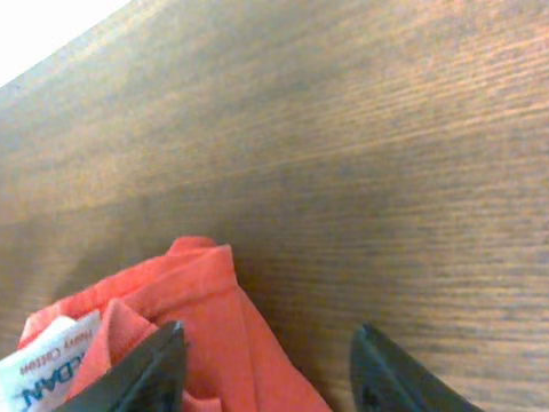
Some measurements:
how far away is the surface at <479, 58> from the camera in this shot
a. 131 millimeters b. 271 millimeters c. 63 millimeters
a.

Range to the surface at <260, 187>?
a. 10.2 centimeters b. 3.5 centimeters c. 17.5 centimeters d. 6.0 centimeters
c.

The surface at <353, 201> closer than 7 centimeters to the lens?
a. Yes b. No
b.

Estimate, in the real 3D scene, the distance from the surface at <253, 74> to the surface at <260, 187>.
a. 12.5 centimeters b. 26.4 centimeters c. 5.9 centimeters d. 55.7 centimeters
c.

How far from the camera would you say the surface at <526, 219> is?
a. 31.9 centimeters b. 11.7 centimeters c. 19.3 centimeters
b.

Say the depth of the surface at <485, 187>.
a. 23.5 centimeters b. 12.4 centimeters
b.

